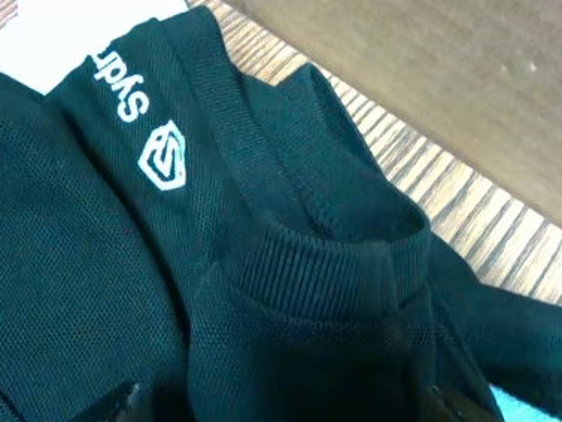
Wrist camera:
closest between the surface at 224,369 and the surface at 534,9:
surface at 224,369
the surface at 187,258 observed depth (centimeters):
11.9
the surface at 178,127 camera depth (centimeters):
12.9
range to the surface at 85,237 (centimeters):
11.8
